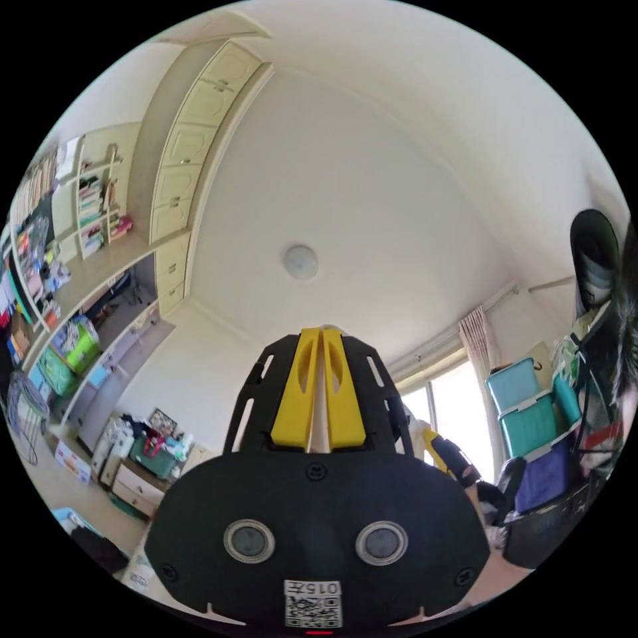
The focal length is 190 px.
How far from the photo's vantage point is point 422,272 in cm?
150.8

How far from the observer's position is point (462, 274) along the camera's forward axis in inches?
55.43

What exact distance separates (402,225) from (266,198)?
112.7 cm

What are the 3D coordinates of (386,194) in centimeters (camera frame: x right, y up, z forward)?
(47.8, 96.2, 112.8)

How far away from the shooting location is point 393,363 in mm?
2466

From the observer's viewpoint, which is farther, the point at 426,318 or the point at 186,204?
the point at 426,318

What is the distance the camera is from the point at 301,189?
121.5 cm

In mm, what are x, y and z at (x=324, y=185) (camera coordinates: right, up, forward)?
(24, 1049, 1169)

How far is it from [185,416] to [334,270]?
2.382 metres

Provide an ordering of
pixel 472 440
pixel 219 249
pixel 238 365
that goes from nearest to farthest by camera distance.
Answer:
pixel 472 440 → pixel 219 249 → pixel 238 365

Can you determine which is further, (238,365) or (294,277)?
(238,365)

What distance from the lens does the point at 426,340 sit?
6.883ft

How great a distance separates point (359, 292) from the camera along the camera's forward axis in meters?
1.807

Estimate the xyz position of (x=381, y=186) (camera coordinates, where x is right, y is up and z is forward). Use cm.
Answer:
(43.3, 100.6, 109.4)

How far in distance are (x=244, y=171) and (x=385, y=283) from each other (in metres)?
1.592

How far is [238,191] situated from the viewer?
4.153ft

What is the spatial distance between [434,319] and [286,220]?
1800 mm

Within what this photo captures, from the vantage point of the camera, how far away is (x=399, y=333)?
2.094m

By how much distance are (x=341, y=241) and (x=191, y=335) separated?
2.255 metres

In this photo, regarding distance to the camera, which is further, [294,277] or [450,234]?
[294,277]

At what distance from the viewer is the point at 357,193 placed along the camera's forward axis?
1173 mm

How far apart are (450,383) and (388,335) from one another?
954 millimetres

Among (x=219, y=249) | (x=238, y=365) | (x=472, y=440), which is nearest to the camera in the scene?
(x=472, y=440)
